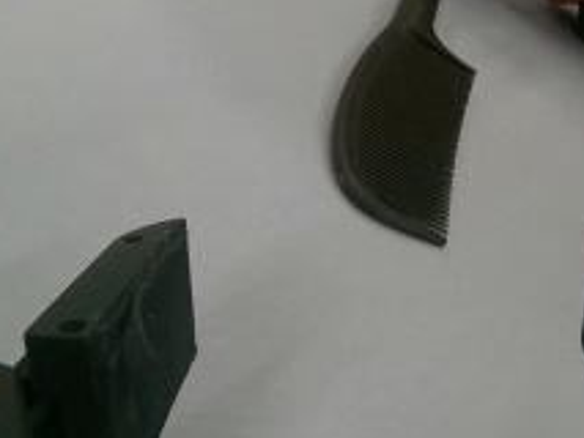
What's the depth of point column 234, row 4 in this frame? Its depth is about 9.9 inches.
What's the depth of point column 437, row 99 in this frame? Its depth is about 9.9 inches.
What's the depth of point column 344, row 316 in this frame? Its depth is about 7.0 inches.
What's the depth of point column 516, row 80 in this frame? Its depth is about 11.7 inches.
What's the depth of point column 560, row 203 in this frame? Its depth is about 9.8 inches.
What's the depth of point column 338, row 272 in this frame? Its depth is about 7.4 inches.
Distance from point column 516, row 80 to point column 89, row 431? ~11.1 inches
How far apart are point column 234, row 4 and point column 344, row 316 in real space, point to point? About 5.7 inches, straight-line.
